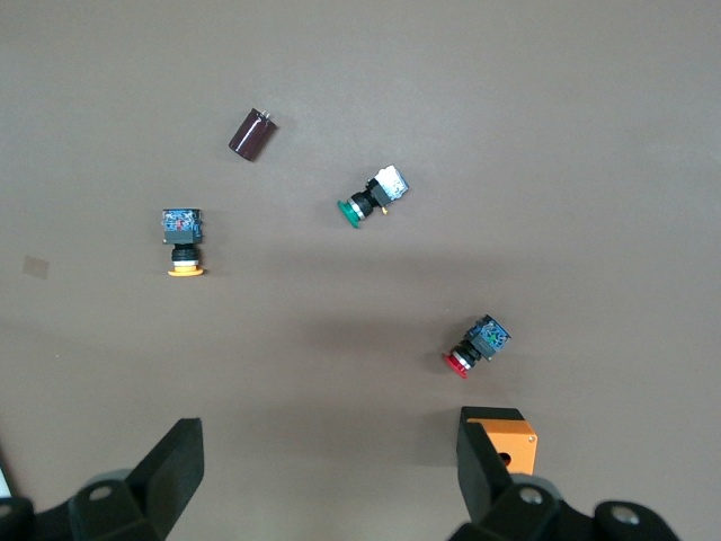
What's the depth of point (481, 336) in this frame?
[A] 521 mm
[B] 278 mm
[A]
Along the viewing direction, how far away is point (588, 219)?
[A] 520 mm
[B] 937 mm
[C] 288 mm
[A]
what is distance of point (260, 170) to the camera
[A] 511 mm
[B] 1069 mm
[A]
